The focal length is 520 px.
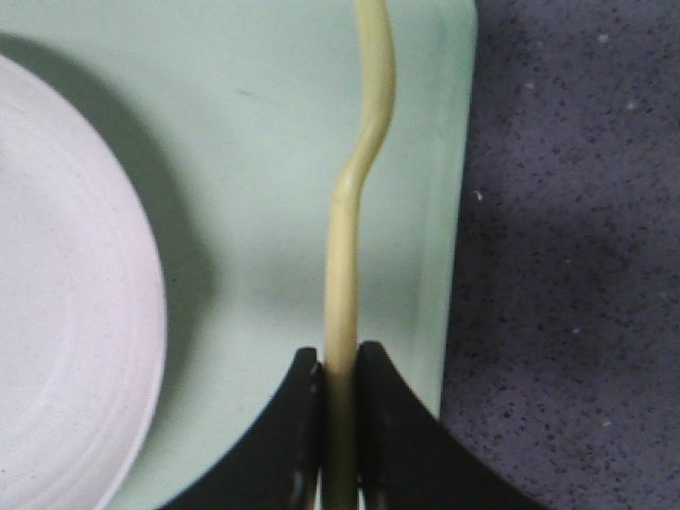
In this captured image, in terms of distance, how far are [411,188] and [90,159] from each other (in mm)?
115

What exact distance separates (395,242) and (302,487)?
0.459 feet

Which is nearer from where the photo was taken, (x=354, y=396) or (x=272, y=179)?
(x=354, y=396)

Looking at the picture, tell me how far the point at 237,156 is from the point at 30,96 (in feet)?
0.234

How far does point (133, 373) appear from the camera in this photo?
0.183 meters

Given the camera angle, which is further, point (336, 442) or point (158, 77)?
point (158, 77)

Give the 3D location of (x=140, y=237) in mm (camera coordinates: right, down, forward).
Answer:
(-65, -2, 175)

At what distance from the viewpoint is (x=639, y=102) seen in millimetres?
204

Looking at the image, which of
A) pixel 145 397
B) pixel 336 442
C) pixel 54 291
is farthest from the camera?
pixel 54 291

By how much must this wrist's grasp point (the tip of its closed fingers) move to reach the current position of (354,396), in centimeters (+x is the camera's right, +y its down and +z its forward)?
(0.0, -0.2, -1.5)

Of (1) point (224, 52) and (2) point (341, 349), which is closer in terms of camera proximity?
(2) point (341, 349)

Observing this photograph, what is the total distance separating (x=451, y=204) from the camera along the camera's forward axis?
0.190 m

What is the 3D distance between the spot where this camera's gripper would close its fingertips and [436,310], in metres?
0.083

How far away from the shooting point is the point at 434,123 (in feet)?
0.657

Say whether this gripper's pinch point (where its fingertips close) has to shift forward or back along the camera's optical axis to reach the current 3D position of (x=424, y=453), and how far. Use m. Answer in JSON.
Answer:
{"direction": "back", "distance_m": 0.044}

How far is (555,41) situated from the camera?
205 mm

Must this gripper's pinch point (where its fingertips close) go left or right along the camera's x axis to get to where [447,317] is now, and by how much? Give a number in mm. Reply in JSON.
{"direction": "right", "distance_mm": 38}

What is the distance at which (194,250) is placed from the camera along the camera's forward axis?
199 millimetres

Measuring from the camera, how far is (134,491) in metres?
0.199

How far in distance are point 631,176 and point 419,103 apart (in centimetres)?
8.7

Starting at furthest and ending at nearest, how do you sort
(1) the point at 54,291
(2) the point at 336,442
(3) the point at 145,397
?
(1) the point at 54,291 > (3) the point at 145,397 > (2) the point at 336,442

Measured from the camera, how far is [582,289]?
20.2 centimetres

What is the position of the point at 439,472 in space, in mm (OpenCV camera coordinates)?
(13, 30, 68)

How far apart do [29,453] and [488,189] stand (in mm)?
197

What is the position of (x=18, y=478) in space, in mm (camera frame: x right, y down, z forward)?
(-116, 86, 192)

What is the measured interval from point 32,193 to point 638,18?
0.787ft

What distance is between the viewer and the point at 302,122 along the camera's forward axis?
0.200 meters
